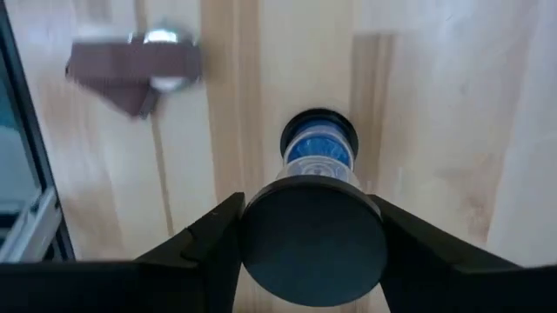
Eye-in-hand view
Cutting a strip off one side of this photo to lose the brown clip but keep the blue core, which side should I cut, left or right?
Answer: left
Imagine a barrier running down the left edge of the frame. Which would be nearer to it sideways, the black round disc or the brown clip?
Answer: the brown clip
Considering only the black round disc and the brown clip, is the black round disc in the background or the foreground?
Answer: the foreground
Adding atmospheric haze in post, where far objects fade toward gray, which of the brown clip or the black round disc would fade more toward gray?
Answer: the brown clip
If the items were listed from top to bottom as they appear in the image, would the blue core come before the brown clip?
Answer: no
